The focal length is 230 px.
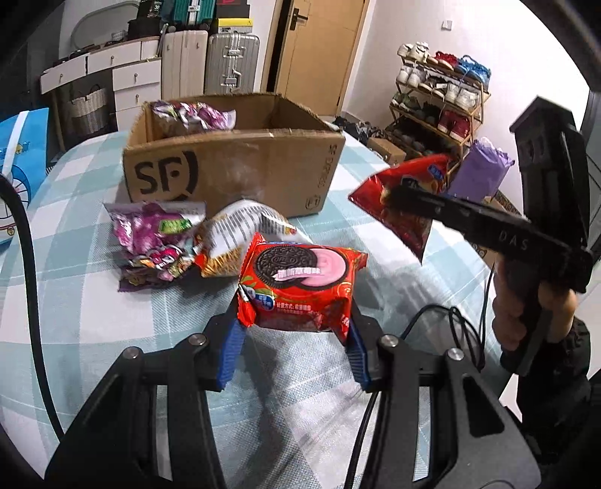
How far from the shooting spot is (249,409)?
0.122 m

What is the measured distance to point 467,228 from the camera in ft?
0.378

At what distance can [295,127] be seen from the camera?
0.293 m

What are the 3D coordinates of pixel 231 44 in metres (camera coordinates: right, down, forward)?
(-0.502, -1.530, 1.339)

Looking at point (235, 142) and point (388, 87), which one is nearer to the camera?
point (235, 142)

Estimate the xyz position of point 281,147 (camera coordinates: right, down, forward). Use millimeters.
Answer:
(-12, -82, 204)

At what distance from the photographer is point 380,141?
1.858 metres

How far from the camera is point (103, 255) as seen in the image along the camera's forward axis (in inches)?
7.93

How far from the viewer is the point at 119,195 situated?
11.07 inches

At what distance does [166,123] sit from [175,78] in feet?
6.007

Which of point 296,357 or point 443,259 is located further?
point 443,259

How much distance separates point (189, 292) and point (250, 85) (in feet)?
6.735

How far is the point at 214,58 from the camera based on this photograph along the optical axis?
1.381 m

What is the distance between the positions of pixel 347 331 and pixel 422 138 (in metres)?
2.225

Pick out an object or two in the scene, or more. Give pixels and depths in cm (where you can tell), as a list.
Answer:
- black cable [26, 263]
- open SF cardboard box [232, 169]: 20.4 cm
- orange-white bag [240, 233]: 17.2 cm
- red Oreo pack [302, 287]: 9.2 cm
- purple snack packet [195, 115]

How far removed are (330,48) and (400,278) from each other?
2848mm

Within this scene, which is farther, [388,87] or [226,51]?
[388,87]

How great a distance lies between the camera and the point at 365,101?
2.402 m
